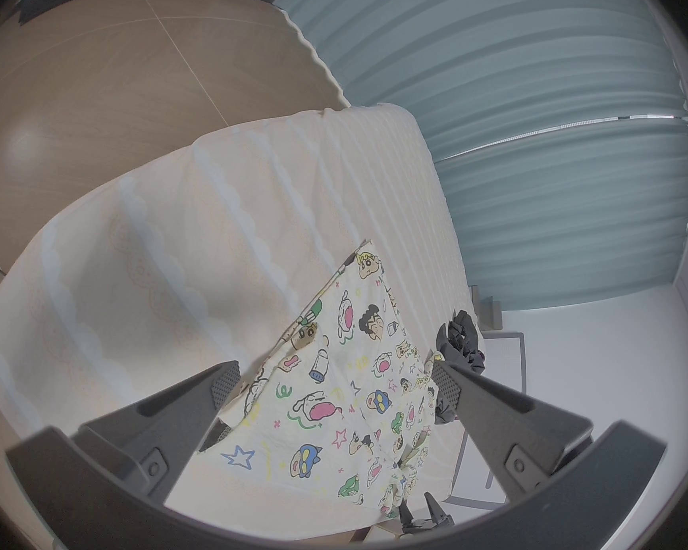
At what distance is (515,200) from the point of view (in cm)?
114.5

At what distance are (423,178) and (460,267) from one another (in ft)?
2.348

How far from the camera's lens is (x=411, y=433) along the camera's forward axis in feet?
1.337

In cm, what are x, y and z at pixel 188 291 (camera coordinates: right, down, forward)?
(-11.5, 1.3, 12.9)

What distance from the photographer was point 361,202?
34.1cm

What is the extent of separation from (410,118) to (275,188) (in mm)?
1014

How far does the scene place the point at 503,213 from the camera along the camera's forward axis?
1.249 meters

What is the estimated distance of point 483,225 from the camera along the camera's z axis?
139.3 centimetres

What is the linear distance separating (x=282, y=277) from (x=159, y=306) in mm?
112

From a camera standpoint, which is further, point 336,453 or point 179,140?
point 179,140

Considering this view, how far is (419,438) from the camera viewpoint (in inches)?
17.08

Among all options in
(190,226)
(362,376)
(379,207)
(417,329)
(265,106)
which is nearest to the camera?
(190,226)

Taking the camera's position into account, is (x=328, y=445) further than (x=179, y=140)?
No

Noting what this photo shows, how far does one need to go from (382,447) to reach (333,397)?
0.723 feet

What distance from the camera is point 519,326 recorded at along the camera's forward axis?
163.2 centimetres

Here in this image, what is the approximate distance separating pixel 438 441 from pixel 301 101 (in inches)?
66.76

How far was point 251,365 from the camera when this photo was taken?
16.1 centimetres

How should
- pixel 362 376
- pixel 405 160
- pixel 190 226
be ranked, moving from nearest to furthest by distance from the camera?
pixel 190 226
pixel 362 376
pixel 405 160

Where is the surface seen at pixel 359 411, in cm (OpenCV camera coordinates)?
(2.1, 17.3, 23.4)

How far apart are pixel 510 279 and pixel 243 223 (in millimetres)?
2159

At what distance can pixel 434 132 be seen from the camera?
1.105 metres

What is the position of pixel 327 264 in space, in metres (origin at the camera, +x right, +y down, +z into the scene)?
(-0.020, -0.013, 0.257)

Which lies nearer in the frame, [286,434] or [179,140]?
[286,434]
